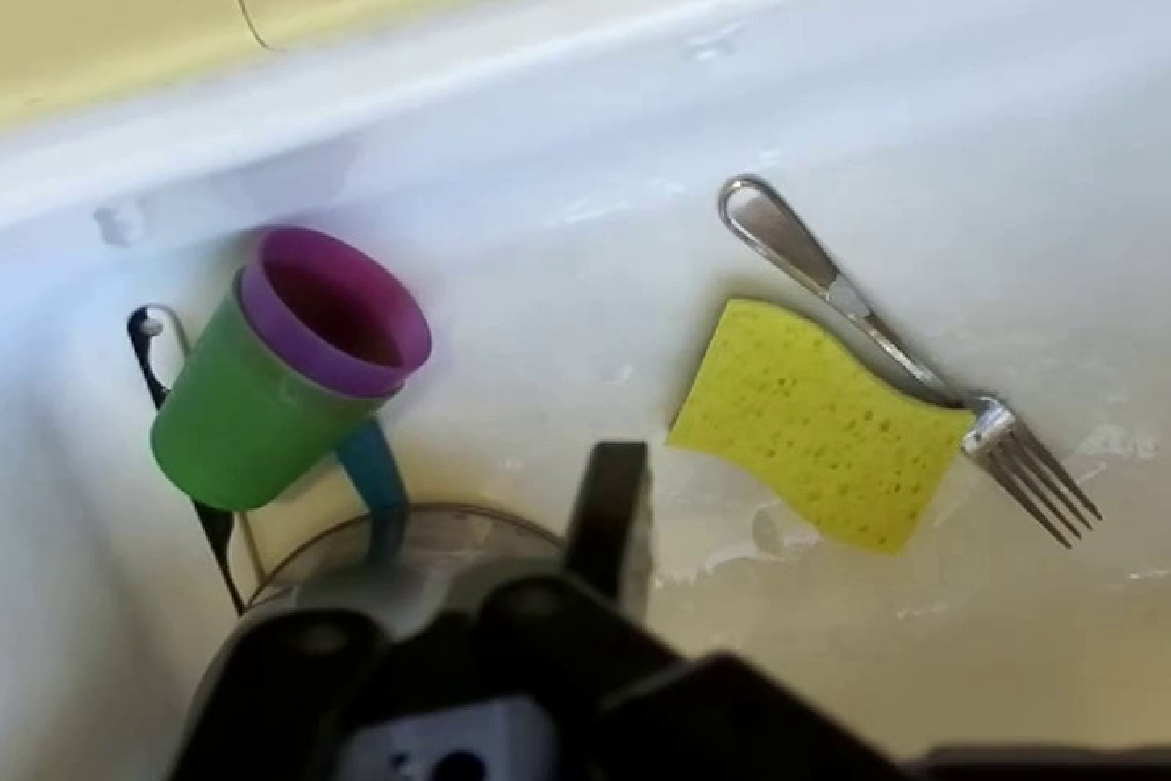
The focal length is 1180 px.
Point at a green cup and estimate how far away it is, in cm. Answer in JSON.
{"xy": [247, 417], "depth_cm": 44.7}
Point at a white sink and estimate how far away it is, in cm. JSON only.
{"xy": [1073, 45], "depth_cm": 47.5}
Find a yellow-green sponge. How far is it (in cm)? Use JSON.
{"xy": [821, 425], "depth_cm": 49.7}
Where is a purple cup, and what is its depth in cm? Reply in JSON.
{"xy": [337, 313], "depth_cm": 48.4}
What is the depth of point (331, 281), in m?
0.480
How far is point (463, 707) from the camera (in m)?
0.111
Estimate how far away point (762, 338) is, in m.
0.489
